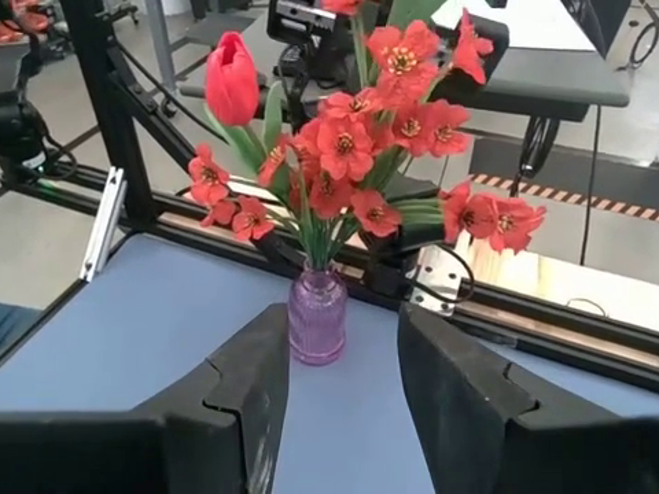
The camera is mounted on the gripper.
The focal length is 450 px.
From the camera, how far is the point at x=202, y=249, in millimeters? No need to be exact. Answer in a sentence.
The point at x=202, y=249 sits about 612 mm away.
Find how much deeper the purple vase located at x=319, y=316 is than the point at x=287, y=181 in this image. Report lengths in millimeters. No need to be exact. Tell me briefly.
Close to 135 mm.
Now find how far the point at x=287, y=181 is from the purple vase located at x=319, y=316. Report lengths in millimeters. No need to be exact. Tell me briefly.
roughly 177 mm
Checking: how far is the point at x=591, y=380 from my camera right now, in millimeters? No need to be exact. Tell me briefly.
Depth: 493 mm.
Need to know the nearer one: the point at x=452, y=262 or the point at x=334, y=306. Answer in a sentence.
It's the point at x=334, y=306.
